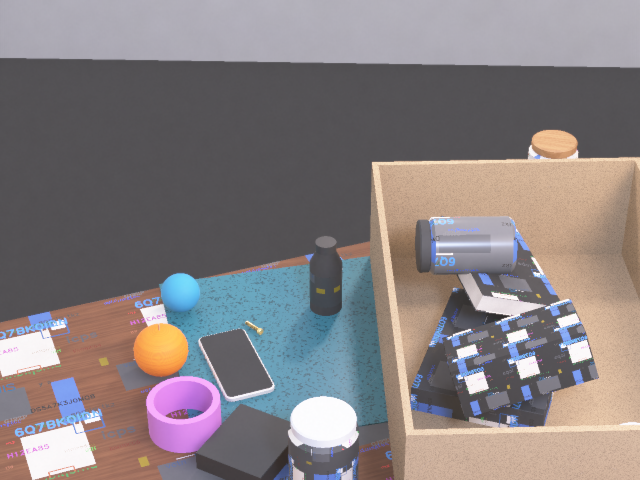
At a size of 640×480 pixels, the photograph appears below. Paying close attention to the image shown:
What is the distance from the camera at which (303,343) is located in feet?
6.129

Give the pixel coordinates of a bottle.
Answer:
(325, 278)

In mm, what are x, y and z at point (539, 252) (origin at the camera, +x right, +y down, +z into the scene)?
(340, 19, 2046)

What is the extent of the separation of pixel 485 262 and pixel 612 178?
1.059 feet

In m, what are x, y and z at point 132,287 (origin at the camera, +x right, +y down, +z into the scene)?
(-0.495, 0.125, 3.482)

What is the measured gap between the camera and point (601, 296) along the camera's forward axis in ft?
6.425

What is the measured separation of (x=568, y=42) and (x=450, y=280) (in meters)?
2.712

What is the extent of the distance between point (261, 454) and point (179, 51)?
3129 millimetres

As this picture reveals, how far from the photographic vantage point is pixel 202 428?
1669mm

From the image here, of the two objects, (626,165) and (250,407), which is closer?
(250,407)

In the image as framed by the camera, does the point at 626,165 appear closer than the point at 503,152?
Yes

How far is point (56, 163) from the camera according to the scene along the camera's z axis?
4025mm

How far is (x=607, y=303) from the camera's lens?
194.4cm

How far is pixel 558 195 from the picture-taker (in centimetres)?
199.0

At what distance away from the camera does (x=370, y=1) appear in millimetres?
4467

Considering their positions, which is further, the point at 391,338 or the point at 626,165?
the point at 626,165

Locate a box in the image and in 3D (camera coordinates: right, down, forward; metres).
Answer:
(246, 446), at (-0.092, 0.258, 1.650)

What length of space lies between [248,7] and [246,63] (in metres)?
0.204

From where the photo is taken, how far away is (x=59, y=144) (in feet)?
13.526
